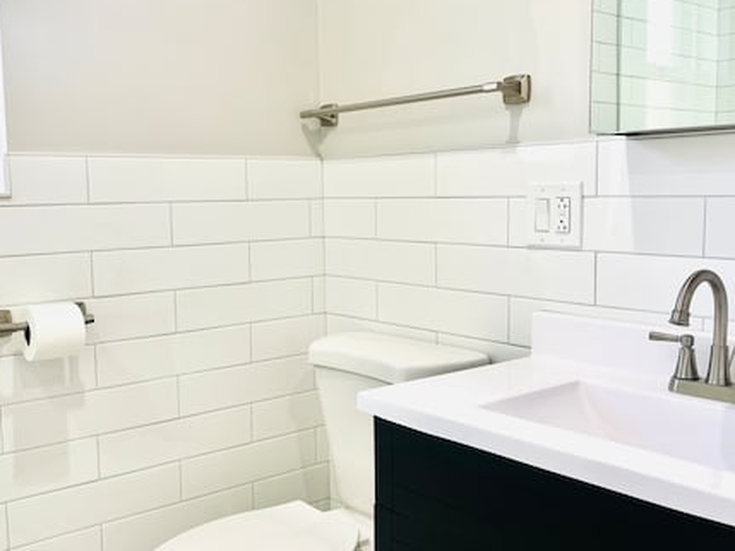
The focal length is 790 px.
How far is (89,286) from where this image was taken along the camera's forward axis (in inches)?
64.6

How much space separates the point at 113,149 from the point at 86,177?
0.10m

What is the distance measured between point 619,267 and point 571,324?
0.14 m

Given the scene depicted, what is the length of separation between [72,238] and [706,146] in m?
1.20

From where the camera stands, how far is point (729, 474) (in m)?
0.95

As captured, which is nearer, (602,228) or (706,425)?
(706,425)

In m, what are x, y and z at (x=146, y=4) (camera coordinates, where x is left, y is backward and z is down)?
(0.49, -1.73, -0.60)

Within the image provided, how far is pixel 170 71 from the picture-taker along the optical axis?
1780 millimetres

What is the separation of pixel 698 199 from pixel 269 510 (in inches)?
42.7

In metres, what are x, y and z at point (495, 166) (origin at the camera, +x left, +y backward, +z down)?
(-0.26, -1.64, -0.22)

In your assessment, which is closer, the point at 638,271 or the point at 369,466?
the point at 638,271

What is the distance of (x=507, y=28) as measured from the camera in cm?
162

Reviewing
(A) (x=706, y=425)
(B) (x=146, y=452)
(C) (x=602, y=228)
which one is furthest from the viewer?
(B) (x=146, y=452)

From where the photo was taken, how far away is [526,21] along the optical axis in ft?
5.23

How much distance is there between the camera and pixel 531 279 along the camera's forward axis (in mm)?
1596

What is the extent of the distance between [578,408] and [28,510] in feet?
3.62

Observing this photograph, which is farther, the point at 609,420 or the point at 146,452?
the point at 146,452

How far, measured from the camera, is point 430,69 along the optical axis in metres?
1.79

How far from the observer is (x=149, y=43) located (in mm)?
1742

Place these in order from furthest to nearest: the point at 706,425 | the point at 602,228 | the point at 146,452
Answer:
1. the point at 146,452
2. the point at 602,228
3. the point at 706,425

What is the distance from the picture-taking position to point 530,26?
1588mm

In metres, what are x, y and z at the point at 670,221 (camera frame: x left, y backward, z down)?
(-0.51, -1.38, -0.09)

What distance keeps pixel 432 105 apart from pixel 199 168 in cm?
55
